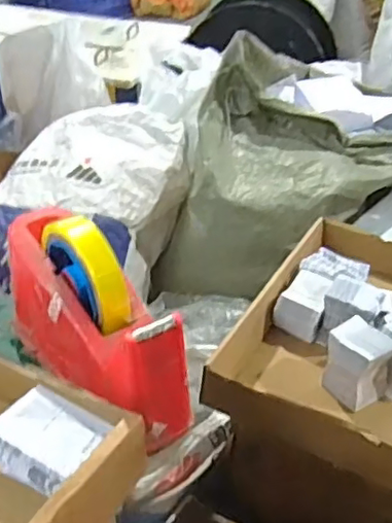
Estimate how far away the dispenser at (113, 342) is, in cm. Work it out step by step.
Opposite edges: (8, 230), (190, 426)
Actual size ≈ 20.3 cm
Size in pixels = √((190 − 8)² + (426 − 230)²) = 267 px
Focal length ≈ 620 px
Distance = focal length × actual size / size in pixels = 620 × 20.3 / 267 = 47.1 cm
